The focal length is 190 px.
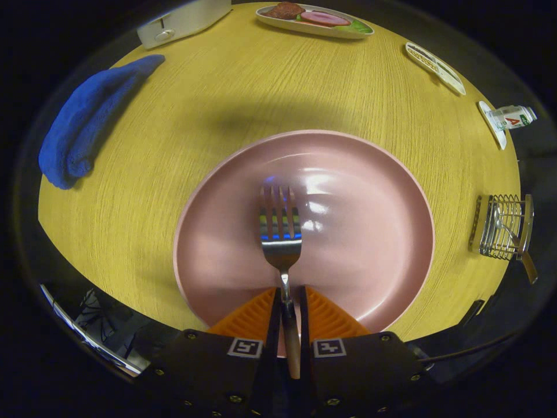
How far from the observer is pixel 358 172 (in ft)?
0.454

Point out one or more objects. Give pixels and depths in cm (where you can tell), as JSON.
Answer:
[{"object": "spoon", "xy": [524, 259]}, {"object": "pink plate", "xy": [378, 191], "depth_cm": 14.1}, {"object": "wooden table", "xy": [222, 93], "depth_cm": 14.4}, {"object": "blue cloth", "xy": [87, 116]}, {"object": "little bottle", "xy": [512, 118]}, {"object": "wire cutlery holder", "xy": [502, 226]}]

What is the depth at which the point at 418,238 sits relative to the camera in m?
0.132

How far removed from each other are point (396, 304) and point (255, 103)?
24.8cm

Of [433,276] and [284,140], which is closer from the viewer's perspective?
[284,140]

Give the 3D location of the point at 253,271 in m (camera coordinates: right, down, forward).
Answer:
(-0.021, 0.056, 0.141)

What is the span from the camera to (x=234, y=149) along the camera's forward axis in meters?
0.146

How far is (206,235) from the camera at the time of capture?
132 millimetres

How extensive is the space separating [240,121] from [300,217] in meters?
0.107

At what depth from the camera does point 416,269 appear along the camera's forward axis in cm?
13.0

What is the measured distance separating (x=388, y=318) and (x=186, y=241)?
7.26 inches

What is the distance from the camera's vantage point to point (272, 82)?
0.483 feet

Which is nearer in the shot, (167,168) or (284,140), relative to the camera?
(284,140)

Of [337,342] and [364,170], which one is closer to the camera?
[337,342]

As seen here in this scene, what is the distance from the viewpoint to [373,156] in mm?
127

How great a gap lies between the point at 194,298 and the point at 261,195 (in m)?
0.102

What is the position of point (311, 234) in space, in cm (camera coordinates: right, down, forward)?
(2.5, 2.3, 14.4)

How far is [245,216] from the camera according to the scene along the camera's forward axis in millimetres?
139
